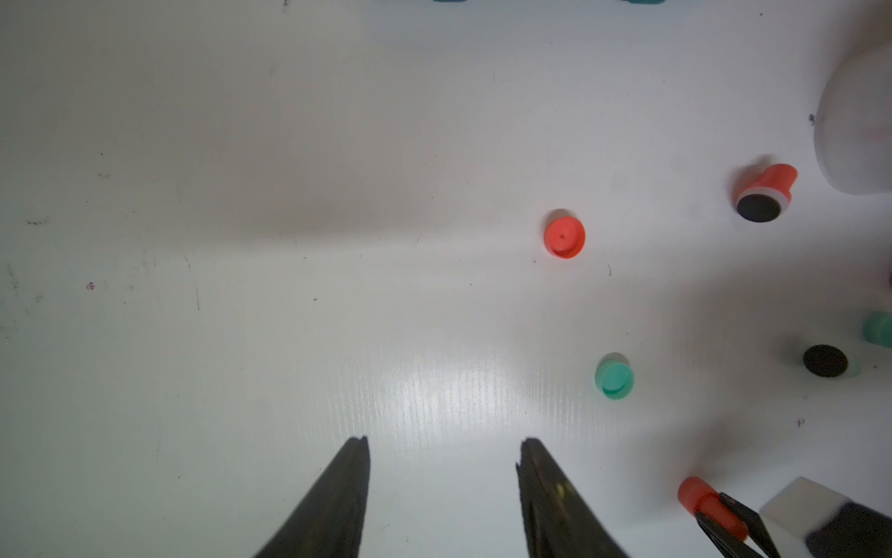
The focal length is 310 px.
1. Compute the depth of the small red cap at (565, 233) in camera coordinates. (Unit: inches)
8.3 in.
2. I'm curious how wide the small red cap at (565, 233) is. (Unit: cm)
I'd say 2.7 cm.
